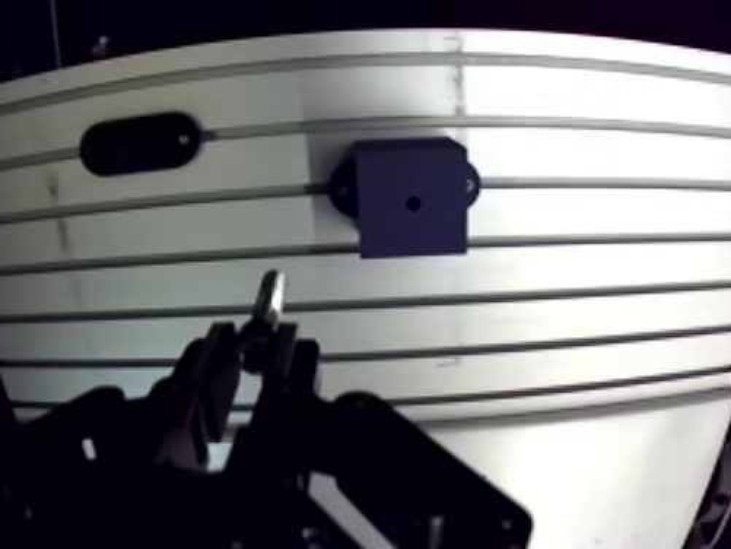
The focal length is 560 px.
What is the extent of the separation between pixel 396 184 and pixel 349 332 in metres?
0.161

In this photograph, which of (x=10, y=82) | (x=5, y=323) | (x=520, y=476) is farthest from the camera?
(x=520, y=476)

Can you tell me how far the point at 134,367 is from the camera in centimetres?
49.1

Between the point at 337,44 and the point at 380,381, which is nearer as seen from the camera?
the point at 337,44

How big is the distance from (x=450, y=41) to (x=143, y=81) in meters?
0.245

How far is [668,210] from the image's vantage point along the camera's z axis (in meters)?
0.450

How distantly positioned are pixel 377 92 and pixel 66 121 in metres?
0.261

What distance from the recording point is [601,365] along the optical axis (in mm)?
502

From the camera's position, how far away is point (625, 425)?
517mm

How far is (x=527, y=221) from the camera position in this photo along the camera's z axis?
452 millimetres

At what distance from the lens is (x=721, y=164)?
43.5cm

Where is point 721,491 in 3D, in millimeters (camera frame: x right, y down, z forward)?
(438, 261, 545)

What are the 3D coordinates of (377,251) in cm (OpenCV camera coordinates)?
(0.8, -1.5, 38.4)

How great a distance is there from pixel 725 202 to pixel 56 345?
2.156 ft

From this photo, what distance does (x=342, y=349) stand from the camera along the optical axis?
488mm

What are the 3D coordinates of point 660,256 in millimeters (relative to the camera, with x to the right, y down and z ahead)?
(272, -18, 465)

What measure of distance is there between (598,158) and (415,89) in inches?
6.47

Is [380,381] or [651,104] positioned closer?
[651,104]

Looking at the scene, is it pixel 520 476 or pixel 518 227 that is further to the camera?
pixel 520 476

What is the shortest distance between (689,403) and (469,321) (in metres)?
0.274

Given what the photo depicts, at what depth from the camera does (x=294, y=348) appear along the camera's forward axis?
0.161m

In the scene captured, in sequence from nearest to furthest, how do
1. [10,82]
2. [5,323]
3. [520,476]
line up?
[10,82] → [5,323] → [520,476]

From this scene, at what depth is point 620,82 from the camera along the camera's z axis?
41.1 cm
